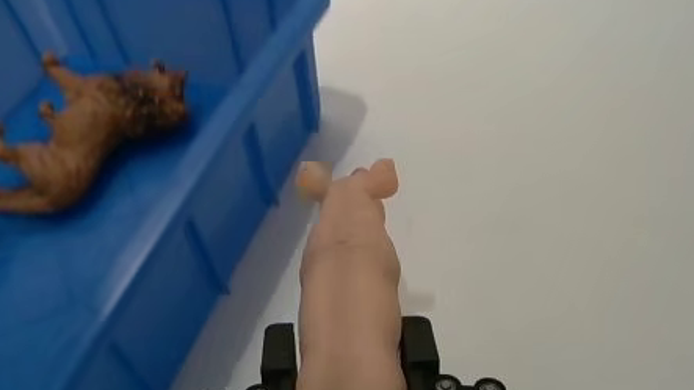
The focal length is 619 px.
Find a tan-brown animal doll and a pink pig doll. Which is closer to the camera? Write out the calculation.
Tan-brown animal doll: at (83, 132), depth: about 27.0 cm
Pink pig doll: at (352, 314), depth: about 15.9 cm
Compare the depths: 15.9 < 27.0
Closer to the camera: pink pig doll
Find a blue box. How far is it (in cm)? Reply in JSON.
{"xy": [207, 234], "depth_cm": 21.8}
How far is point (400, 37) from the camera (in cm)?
34.0
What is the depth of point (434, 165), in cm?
27.9
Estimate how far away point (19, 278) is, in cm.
25.6
